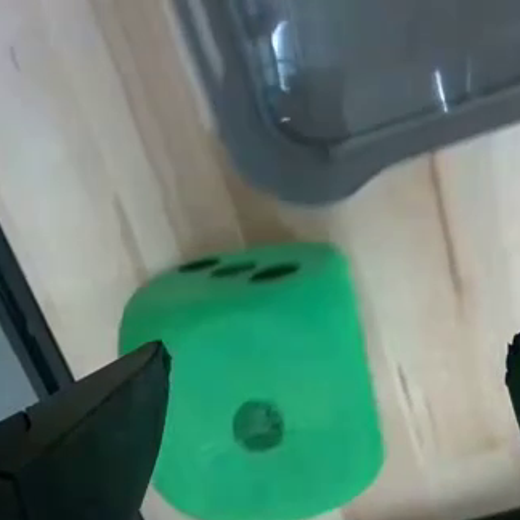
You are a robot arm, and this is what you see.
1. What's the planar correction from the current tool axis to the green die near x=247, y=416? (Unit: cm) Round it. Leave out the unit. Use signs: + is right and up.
(-3, -4)
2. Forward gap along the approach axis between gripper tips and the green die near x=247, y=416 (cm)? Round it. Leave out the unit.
4
